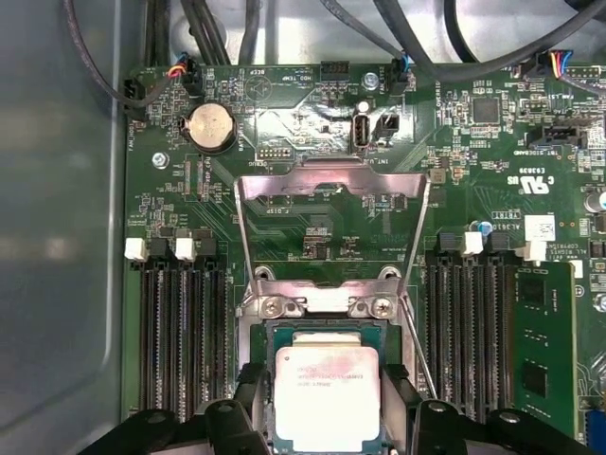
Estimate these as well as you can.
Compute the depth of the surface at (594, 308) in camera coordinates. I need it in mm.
Approx. 161 mm.
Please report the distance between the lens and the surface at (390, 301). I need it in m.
Approx. 0.159 m.
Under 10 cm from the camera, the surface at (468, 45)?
No.
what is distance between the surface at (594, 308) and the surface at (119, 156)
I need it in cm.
Approx. 21.9 cm.
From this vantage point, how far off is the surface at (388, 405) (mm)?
Approx. 141 mm.
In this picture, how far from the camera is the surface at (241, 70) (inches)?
Approx. 6.7 in.
